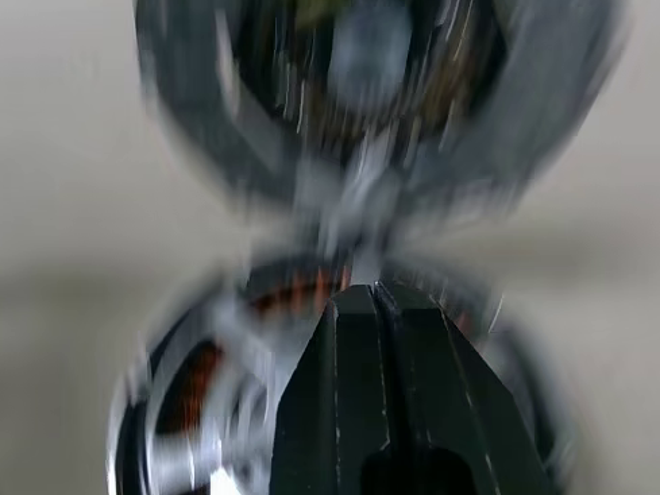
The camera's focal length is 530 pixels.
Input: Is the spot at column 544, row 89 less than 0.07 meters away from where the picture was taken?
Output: No.
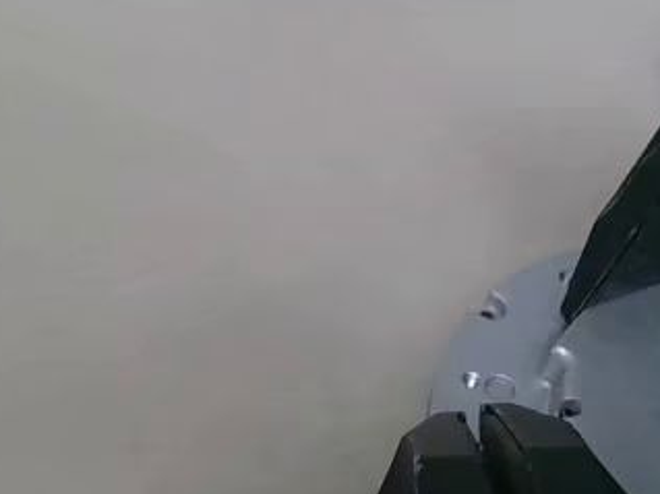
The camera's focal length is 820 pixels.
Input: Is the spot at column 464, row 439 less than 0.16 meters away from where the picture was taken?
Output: Yes.
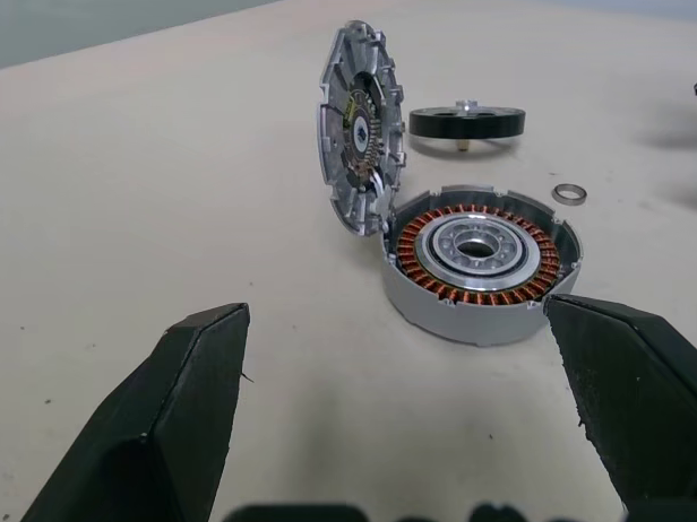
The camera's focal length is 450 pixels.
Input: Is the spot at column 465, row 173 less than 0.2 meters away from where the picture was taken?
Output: No.
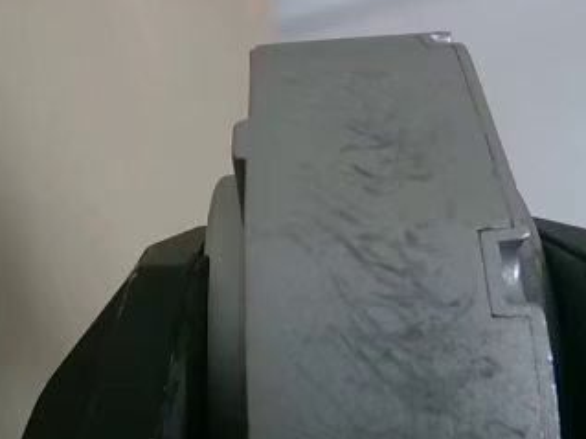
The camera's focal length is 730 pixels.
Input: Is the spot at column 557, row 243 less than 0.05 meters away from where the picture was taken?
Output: No.
